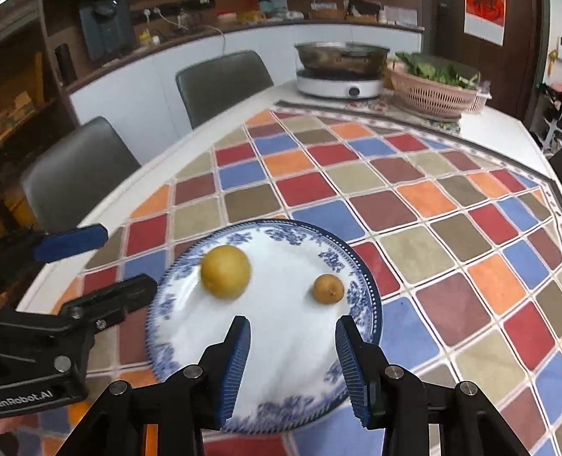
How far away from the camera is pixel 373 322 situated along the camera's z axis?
19.4cm

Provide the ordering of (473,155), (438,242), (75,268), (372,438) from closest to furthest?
(372,438) → (438,242) → (75,268) → (473,155)

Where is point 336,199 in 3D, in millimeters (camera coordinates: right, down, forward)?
(71, -37, 329)

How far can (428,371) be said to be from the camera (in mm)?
167

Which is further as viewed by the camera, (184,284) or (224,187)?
(224,187)

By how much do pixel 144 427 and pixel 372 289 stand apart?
20.4cm

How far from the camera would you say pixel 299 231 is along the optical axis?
0.914ft

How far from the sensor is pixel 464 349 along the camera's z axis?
0.173 metres

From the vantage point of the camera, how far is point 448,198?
0.313 meters

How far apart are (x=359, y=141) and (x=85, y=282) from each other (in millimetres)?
496

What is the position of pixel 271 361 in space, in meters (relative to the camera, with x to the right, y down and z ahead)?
(-0.008, 0.108, 0.193)

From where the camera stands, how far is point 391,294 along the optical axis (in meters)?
0.225

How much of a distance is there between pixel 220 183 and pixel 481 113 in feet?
2.697

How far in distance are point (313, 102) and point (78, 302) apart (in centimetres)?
66.5

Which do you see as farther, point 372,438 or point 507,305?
point 507,305

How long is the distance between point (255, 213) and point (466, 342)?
27.9 cm

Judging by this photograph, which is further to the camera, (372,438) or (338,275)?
(338,275)

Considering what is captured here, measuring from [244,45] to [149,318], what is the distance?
1.465 metres

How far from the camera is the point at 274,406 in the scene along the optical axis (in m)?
0.159

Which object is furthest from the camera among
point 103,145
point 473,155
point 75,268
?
point 103,145

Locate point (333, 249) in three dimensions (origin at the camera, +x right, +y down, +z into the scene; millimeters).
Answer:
(53, 21, 256)

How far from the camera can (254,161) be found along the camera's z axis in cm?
42.1

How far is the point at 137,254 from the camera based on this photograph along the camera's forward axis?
30.2cm
